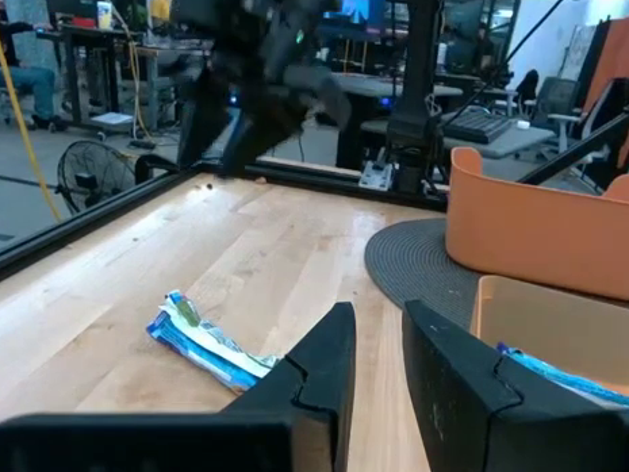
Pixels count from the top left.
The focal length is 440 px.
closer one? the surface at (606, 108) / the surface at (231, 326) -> The surface at (231, 326) is closest.
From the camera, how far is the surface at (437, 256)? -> About 0.542 m.
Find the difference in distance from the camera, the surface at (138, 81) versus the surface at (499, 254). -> 3.105 m, approximately.
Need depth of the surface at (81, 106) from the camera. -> That's 3.696 m.
